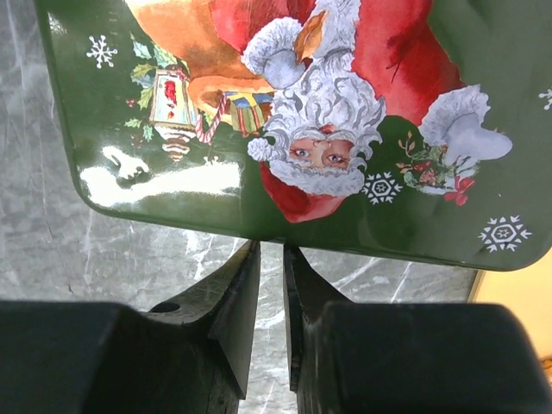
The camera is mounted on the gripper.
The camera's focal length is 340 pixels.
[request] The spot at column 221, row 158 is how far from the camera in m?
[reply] 0.109
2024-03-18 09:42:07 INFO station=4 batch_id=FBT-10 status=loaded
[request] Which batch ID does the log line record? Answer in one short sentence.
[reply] The batch ID is FBT-10.
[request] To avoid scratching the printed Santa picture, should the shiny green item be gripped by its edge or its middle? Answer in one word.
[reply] Edge
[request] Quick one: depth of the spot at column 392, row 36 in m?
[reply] 0.088
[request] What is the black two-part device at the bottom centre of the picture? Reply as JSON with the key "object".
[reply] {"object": "gripper"}
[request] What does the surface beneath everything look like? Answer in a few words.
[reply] Grey with pale, marble-like streaks
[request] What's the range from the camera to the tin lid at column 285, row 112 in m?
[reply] 0.100
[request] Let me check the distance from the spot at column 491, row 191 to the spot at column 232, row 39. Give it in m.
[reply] 0.089
